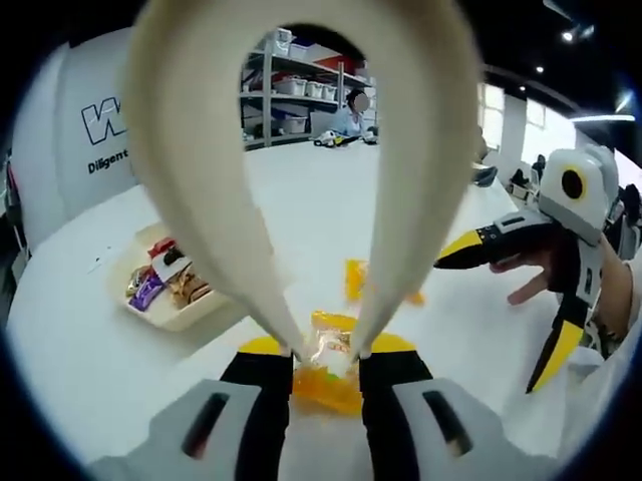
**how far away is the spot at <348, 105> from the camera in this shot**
187.2 cm.

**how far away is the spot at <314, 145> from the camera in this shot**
107.8 cm.

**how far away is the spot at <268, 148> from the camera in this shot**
100.8 cm.

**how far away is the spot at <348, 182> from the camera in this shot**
47.6 cm.

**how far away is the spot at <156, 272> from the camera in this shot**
15.7 cm.

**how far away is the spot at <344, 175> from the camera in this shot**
53.5 cm.

